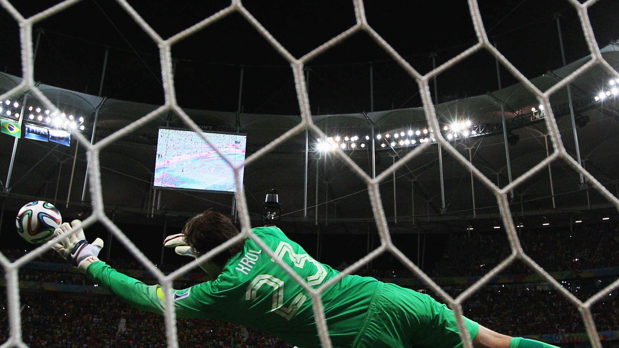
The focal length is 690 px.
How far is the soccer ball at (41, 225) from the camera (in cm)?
227.5
